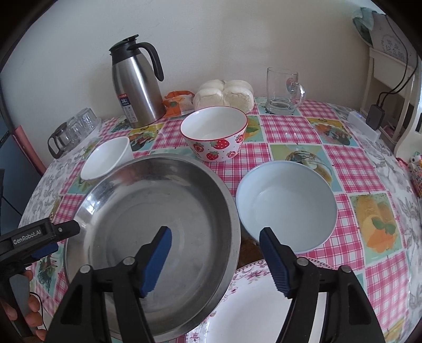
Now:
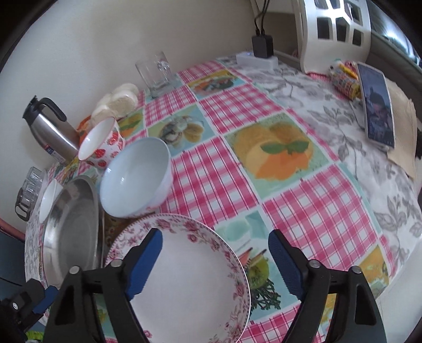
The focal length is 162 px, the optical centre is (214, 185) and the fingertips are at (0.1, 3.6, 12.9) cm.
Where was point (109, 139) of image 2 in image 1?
[239, 136]
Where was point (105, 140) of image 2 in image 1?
[235, 134]
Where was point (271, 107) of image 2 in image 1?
[378, 184]
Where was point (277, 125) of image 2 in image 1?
[382, 203]
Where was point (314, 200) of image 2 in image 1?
[390, 275]
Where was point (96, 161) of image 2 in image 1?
[209, 150]
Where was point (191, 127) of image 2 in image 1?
[320, 170]
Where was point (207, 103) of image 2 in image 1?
[331, 152]
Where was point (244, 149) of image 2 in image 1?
[361, 216]
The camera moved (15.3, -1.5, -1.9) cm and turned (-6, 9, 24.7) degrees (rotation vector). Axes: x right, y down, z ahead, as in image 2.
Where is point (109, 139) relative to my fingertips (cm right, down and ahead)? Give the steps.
Match in image 1: (239, 136)
Lens distortion: too large to triangulate
Estimated depth ~ 24.1 cm
Right of the camera ~ -19.0 cm
Down from the camera ~ -8.4 cm
From the fingertips = (right, down, depth) - fingertips = (-19.0, -8.4, 24.1) - (0.1, 3.6, 12.9) = (-19.1, -12.0, 11.2) cm
Would closing now pinch that exact spot? no
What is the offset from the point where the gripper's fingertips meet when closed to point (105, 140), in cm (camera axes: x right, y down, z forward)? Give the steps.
Match in image 1: (235, 134)
Lens distortion: too large to triangulate
Estimated depth ~ 23.3 cm
Right of the camera ~ -19.4 cm
Down from the camera ~ -8.0 cm
From the fingertips = (right, down, depth) - fingertips = (-19.4, -8.0, 23.3) - (0.1, 3.6, 12.9) = (-19.5, -11.6, 10.4) cm
Would closing now pinch that exact spot? no
